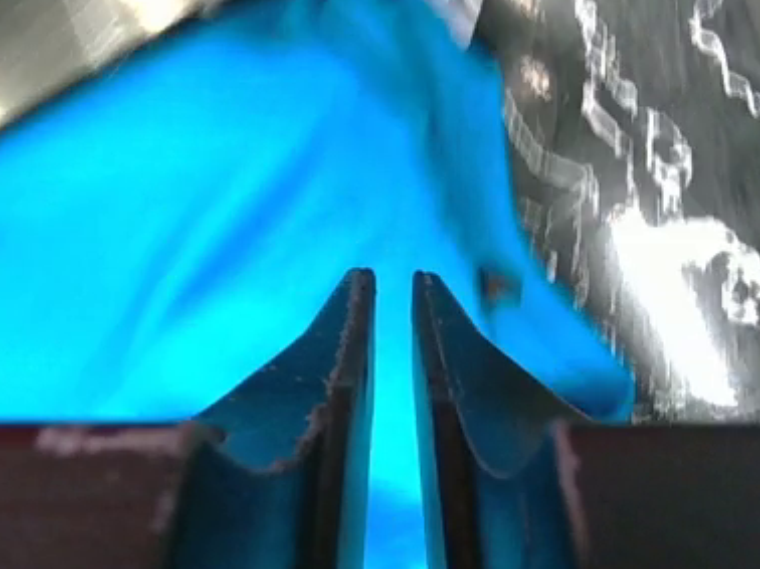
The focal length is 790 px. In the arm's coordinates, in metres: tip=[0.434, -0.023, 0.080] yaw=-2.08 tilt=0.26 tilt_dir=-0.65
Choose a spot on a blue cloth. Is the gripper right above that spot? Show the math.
Blue cloth: at (314, 137)
Where the gripper would land: (382, 96)
Error right in the image ≈ -0.019 m
Error up in the image ≈ -0.013 m
Image right, in the arm's axes = (cos(yaw), sin(yaw)) = (cos(-2.08), sin(-2.08)) = (-0.487, -0.873)
Image up, in the arm's axes = (-sin(yaw), cos(yaw)) = (0.873, -0.487)
Move = error right × image right + error up × image up = -0.019 × (-0.487, -0.873) + (-0.013) × (0.873, -0.487) = (-0.002, 0.023) m
Target = tip + move = (0.434, -0.023) + (-0.002, 0.023) = (0.432, 0.000) m
Length of the move = √((-0.002)² + 0.023²) = 0.023 m
Lined up (within 0.02 m)? 0.023 ≥ 0.02, so no
